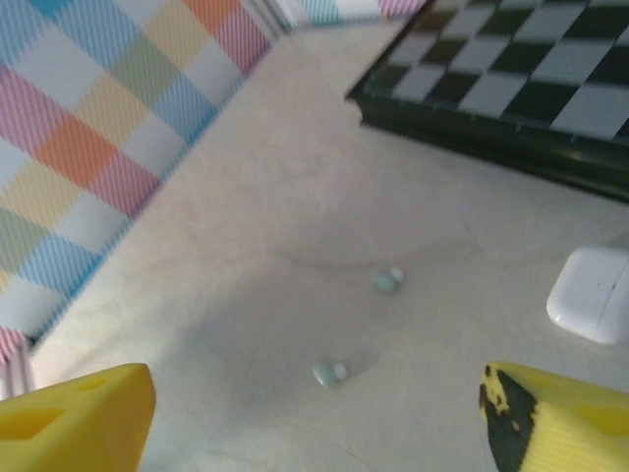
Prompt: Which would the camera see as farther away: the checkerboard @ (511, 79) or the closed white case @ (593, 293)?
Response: The checkerboard

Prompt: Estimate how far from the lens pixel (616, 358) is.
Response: About 22.2 centimeters

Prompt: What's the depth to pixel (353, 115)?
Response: About 47.3 centimeters

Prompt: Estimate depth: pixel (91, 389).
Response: About 7.6 centimeters

